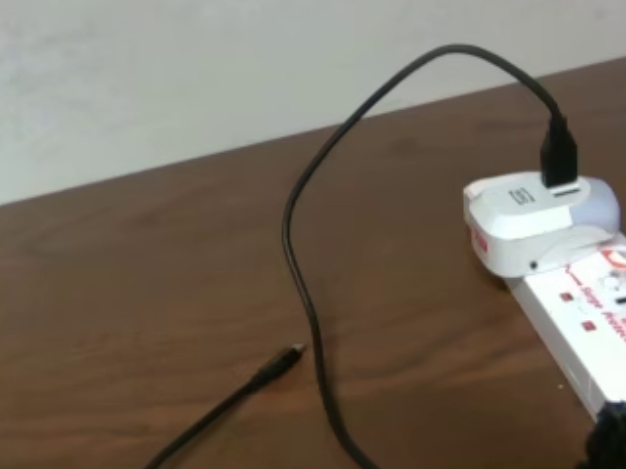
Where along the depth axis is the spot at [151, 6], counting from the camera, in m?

Depth: 0.545 metres.

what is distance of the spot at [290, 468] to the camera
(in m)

Maybe 0.293 metres.

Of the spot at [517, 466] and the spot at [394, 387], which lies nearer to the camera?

The spot at [517, 466].

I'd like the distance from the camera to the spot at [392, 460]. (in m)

Depth: 0.288 metres.

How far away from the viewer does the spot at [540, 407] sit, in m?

Its depth is about 0.299 metres.

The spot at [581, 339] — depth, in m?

0.297 metres from the camera.

